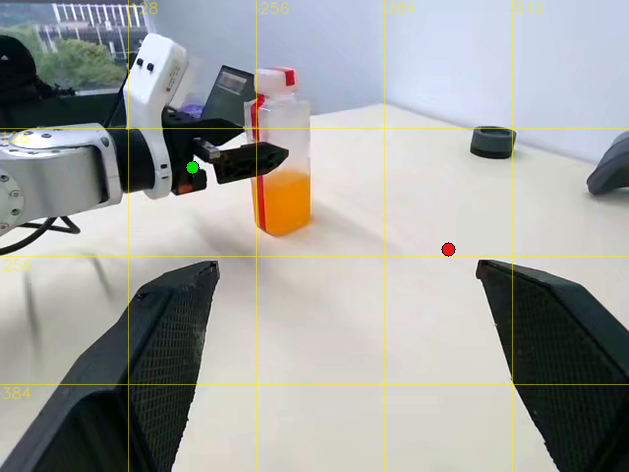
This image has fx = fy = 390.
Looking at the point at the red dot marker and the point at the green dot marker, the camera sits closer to the point at the green dot marker.
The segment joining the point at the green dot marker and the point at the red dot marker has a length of 24.6 cm.
